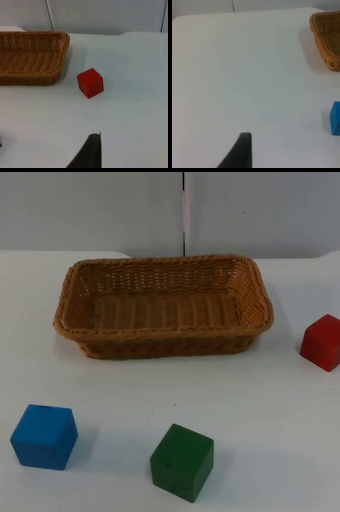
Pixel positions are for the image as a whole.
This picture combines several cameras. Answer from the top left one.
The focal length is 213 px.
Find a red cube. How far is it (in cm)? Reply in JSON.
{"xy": [90, 83], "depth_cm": 52.0}
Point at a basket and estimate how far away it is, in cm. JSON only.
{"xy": [31, 75], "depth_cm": 52.6}
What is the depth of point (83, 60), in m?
0.66
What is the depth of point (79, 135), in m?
0.47
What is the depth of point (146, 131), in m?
0.48
